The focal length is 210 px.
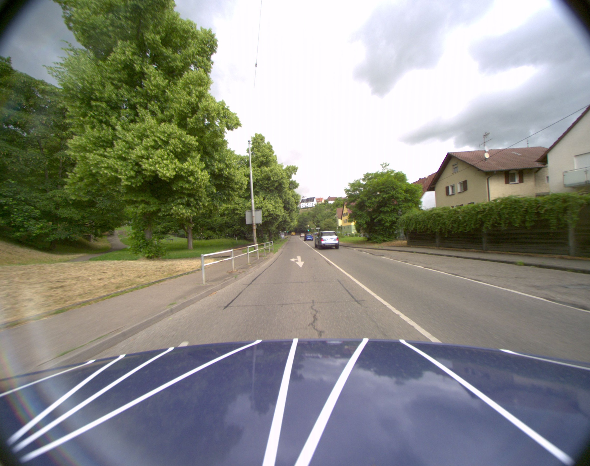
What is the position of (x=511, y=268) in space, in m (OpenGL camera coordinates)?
(7.81, -1.21, -7.51)

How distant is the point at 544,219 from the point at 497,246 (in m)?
2.25

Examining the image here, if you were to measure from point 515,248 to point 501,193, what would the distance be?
1614cm

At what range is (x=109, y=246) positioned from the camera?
38.4 metres

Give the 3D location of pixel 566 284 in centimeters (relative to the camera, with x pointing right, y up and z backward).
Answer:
(728, -131, -557)

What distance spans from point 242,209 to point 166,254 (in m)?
13.4

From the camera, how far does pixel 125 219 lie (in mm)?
26137

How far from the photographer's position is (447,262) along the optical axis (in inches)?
372

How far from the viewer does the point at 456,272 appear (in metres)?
7.65

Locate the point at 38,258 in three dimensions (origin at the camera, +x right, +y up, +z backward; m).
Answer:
(-22.59, -2.07, -18.18)

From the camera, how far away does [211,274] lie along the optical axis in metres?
8.63

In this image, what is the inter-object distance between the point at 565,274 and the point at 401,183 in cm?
1425

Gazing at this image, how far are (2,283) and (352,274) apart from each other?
1092cm

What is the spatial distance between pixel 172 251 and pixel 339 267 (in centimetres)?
2593

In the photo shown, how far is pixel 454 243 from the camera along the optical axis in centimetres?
1222

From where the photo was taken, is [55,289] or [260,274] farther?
[260,274]

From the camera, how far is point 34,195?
63.9ft

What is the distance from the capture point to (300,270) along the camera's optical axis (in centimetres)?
955

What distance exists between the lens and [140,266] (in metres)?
9.32

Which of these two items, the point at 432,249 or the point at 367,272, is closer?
the point at 367,272

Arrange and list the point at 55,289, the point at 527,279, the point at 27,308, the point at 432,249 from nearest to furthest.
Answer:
the point at 27,308 → the point at 55,289 → the point at 527,279 → the point at 432,249

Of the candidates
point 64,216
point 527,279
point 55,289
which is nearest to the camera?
point 55,289

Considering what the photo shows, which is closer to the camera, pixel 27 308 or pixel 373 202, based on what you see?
pixel 27 308
